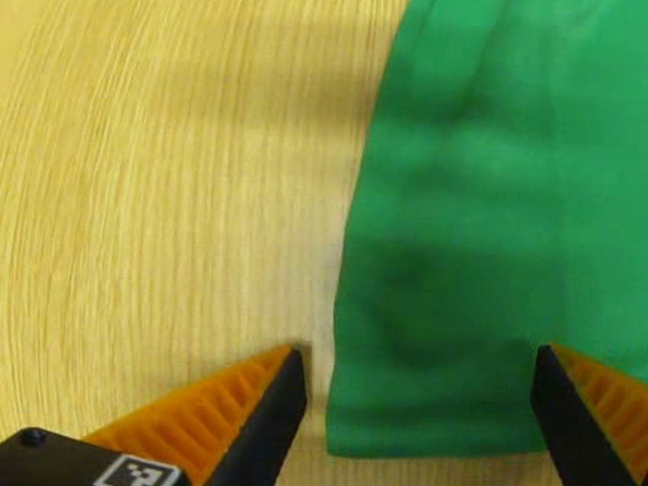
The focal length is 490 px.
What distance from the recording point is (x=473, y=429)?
0.484ft

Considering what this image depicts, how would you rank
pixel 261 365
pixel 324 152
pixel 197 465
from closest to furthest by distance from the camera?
pixel 197 465 → pixel 261 365 → pixel 324 152

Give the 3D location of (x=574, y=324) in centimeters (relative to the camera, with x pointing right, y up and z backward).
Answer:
(8.2, -3.5, -14.7)

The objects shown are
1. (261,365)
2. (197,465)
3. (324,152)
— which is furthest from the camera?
(324,152)

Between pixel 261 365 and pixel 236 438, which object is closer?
pixel 236 438

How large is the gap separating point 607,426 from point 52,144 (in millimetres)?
216

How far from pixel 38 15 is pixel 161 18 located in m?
0.083

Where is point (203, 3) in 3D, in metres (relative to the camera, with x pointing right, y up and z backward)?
(-0.056, 0.110, -0.178)

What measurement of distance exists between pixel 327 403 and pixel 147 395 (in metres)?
0.065

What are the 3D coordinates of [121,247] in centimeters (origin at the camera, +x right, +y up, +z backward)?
(-7.4, -0.4, -16.5)

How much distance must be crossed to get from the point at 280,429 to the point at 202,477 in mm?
44

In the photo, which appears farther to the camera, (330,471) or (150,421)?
(330,471)

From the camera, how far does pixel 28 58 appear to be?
0.609ft

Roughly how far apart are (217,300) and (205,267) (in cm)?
1.3

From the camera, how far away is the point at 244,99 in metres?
0.169

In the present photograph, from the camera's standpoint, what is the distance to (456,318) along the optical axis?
152 millimetres

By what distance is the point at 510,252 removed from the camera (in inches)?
6.02

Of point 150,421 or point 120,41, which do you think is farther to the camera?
point 120,41

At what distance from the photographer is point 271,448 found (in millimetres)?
121

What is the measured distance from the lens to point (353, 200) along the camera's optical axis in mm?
160

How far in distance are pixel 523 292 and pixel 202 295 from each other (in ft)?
0.352

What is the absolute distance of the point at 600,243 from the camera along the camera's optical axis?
0.488 ft

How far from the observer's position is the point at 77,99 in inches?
6.96
